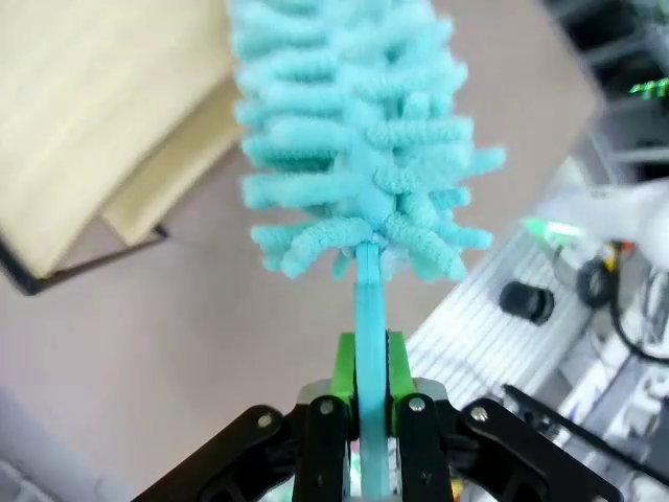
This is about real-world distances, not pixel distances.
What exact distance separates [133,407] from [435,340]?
594mm

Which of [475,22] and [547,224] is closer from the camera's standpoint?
[475,22]

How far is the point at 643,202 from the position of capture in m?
0.525

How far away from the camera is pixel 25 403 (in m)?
0.446

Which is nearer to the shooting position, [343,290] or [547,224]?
[343,290]

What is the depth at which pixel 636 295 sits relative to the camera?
0.795m

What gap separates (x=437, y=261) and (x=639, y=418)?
1.248 meters

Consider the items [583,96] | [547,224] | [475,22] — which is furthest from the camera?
[547,224]

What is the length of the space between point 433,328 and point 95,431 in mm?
674

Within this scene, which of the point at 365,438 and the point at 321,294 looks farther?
the point at 321,294

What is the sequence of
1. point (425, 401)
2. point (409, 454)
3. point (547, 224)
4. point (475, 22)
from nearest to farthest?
1. point (409, 454)
2. point (425, 401)
3. point (475, 22)
4. point (547, 224)

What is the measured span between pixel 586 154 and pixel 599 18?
0.844 m

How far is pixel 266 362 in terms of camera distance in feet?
1.772

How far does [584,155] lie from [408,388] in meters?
2.212

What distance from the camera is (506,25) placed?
22.43 inches

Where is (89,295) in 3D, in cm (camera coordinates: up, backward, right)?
(-5.7, -46.7, -35.8)

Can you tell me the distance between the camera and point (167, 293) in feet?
1.627

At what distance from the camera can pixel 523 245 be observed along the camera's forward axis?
789 millimetres

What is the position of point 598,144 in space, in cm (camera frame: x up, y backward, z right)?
(64.6, -173.8, 152.7)

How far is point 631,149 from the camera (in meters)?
1.801

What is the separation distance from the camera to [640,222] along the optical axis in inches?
20.82

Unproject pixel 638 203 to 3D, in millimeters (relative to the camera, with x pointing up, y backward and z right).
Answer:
(99, -538, 569)
